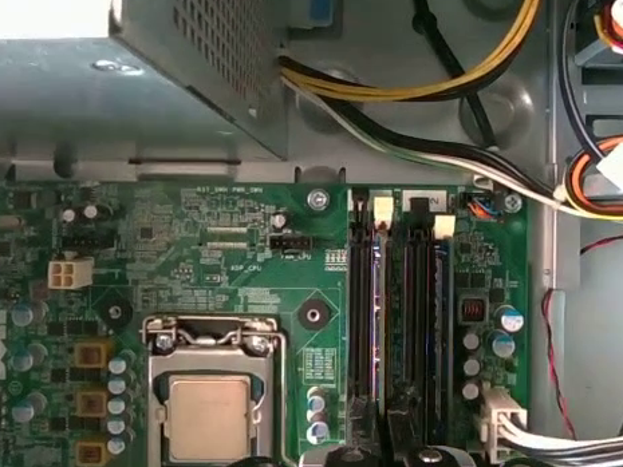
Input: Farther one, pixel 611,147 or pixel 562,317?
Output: As for pixel 611,147 and pixel 562,317, the farther away is pixel 562,317.
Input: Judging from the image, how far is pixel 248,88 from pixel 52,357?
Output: The vector from pixel 248,88 to pixel 52,357 has a length of 5.4 inches.
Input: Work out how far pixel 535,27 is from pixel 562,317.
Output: The distance from pixel 535,27 to pixel 562,317 is 4.5 inches.
